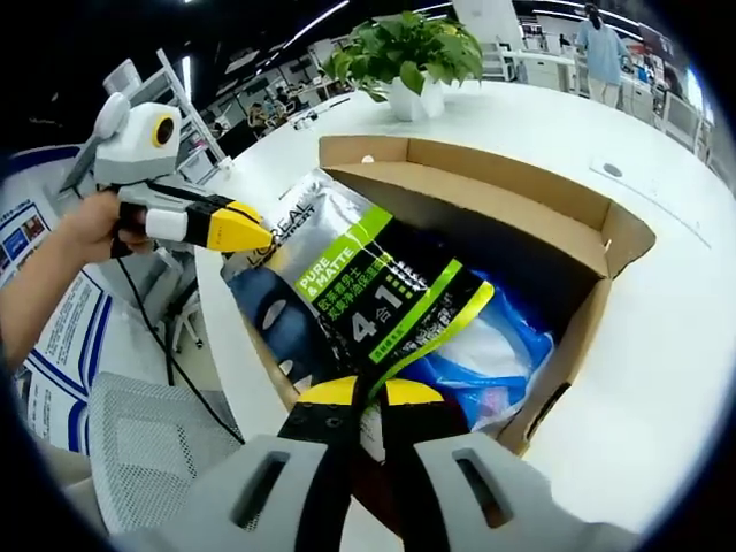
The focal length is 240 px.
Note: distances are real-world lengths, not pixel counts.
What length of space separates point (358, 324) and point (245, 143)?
9.236ft

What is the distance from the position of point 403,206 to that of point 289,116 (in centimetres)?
593.5

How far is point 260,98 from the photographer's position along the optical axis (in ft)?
14.737

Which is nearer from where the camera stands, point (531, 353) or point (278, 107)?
point (531, 353)

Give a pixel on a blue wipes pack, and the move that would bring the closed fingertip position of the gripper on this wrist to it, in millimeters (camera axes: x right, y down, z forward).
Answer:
[500,345], offset (63, -14, -10)

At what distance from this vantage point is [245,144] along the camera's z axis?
2.138m

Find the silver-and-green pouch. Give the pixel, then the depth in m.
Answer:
(374, 288), 0.135 m

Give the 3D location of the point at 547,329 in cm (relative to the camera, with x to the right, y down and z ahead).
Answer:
(11.2, 3.6, 11.8)

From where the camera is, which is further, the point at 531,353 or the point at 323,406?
the point at 531,353

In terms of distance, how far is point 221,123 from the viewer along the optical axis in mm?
4403

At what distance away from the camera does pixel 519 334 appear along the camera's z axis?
0.118 m

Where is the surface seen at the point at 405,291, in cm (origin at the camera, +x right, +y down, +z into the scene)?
(2.0, 1.1, 13.0)

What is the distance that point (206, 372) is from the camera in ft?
4.104

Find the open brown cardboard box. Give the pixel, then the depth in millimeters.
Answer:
[495,190], 233 millimeters

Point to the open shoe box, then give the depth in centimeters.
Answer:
(574, 213), 18.2 centimeters

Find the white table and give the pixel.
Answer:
[679,332]

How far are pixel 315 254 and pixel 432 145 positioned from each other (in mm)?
253

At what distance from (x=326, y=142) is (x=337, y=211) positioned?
15.3cm

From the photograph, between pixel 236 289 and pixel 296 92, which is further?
pixel 296 92

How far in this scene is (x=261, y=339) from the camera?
0.476ft

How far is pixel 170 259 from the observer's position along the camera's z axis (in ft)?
4.368

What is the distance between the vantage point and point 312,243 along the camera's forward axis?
0.509ft
